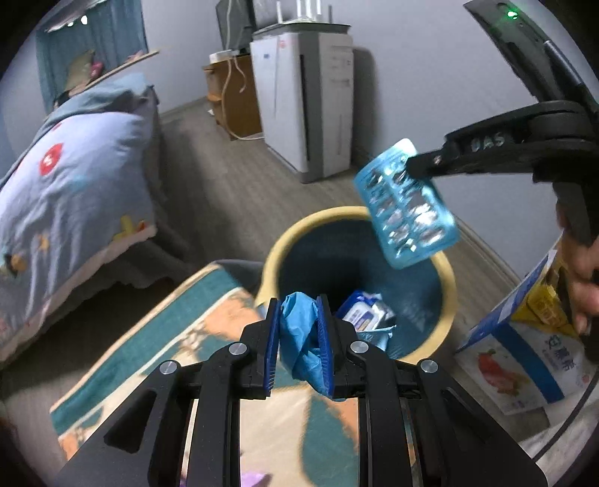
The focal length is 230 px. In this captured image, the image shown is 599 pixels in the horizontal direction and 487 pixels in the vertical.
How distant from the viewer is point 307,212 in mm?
749

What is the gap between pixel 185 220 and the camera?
2.533 feet

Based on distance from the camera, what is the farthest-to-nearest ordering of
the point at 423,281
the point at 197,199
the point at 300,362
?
1. the point at 197,199
2. the point at 423,281
3. the point at 300,362

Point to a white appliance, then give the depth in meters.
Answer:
(311, 101), 0.621 meters

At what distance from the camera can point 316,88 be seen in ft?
1.948

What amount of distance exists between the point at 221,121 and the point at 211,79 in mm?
292

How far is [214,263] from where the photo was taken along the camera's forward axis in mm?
361

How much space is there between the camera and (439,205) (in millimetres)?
149

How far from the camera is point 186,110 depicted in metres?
2.020

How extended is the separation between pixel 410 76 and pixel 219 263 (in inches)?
27.93

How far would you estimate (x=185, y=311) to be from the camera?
29.0cm

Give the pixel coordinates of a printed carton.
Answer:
[520,360]

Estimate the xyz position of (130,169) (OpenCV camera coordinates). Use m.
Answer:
(-0.276, -0.127, 0.285)

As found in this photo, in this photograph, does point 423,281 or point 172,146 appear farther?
point 172,146

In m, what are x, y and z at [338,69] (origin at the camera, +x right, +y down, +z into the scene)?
(0.125, -0.571, 0.570)

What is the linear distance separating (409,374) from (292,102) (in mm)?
754

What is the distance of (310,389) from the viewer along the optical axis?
221 millimetres

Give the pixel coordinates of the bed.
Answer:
[71, 180]

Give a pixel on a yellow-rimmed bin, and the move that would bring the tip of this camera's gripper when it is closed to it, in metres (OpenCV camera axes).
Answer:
(447, 296), offset (0.192, 0.028, 0.119)

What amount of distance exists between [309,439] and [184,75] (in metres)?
2.983

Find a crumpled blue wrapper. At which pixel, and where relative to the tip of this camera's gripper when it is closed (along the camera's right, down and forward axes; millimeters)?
(301,341), offset (1, 7, -33)

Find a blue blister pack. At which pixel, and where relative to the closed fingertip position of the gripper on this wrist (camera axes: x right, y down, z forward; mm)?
(406, 204), offset (87, -70, 41)

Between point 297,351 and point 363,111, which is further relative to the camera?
point 363,111
